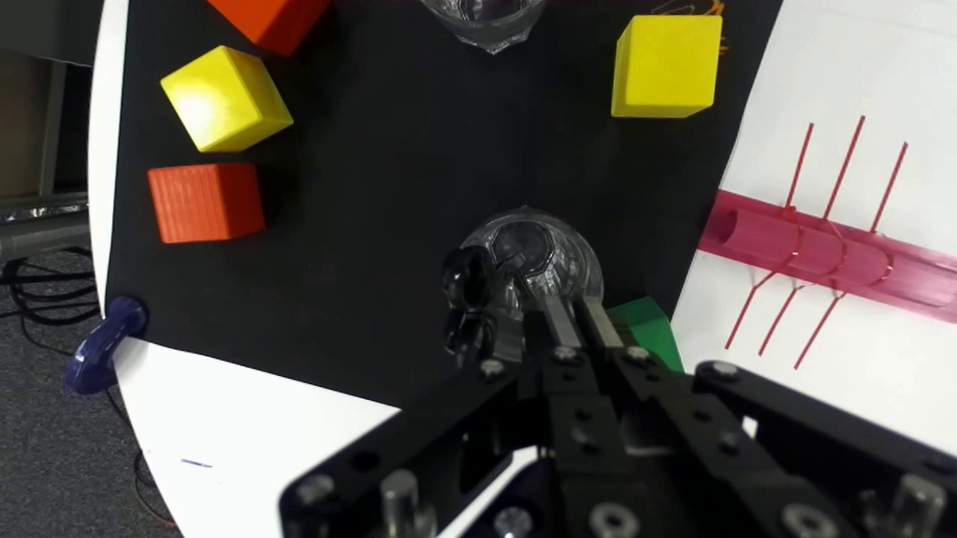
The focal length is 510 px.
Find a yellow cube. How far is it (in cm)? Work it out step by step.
Pixel: (220, 90)
Endpoints: (184, 124), (269, 77)
Span in the image = sqrt((269 - 184)^2 + (124 - 77)^2) = 97 px
Actual span: about 6.4 cm
Depth = focal length * actual span / span in the image = 510 * 6.4 / 97 = 33.6 cm
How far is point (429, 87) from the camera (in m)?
0.357
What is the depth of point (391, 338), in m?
0.402
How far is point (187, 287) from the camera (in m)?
0.408
